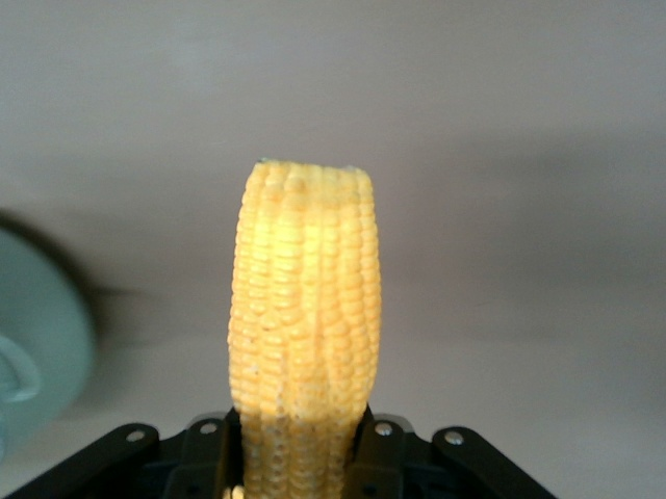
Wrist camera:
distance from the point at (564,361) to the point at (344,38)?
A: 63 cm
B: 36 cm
B

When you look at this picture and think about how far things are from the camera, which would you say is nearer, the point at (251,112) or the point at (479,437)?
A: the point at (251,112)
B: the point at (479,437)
B

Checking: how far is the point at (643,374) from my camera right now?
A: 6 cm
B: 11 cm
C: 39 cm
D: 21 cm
C

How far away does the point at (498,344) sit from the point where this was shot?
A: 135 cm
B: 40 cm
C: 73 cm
B

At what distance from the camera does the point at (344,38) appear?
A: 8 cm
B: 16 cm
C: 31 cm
C

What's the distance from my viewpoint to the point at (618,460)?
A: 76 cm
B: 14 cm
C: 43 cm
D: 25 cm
C

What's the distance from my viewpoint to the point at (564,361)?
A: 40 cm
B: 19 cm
A

